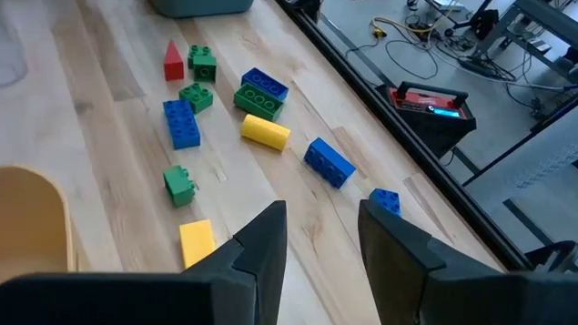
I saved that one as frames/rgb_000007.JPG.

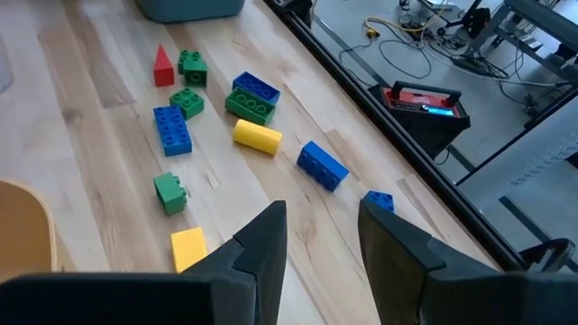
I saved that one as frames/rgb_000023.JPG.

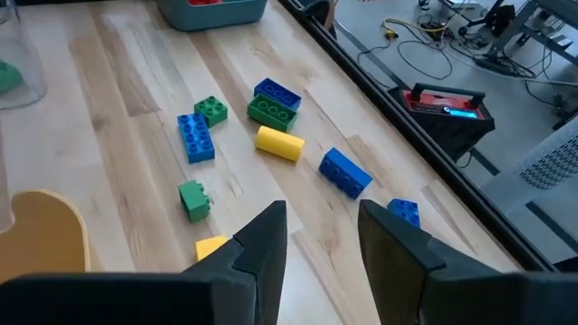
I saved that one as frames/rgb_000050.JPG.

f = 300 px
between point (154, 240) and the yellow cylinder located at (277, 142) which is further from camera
the yellow cylinder located at (277, 142)
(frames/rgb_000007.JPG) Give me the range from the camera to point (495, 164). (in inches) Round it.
about 50 inches
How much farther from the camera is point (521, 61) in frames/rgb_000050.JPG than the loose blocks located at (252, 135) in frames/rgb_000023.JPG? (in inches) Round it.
92 inches
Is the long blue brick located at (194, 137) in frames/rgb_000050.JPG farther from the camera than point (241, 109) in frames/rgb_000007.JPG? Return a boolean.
false
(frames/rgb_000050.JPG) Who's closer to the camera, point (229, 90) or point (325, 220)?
point (325, 220)
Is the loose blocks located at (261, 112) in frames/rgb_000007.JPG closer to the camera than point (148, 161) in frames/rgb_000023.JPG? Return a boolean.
false
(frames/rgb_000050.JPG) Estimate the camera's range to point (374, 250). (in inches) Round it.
about 3 inches
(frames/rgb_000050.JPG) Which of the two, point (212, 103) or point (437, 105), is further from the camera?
point (437, 105)
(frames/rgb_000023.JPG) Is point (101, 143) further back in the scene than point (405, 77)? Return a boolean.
false
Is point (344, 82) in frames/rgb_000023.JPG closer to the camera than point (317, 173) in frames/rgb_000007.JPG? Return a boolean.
false
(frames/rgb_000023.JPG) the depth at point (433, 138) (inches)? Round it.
about 59 inches
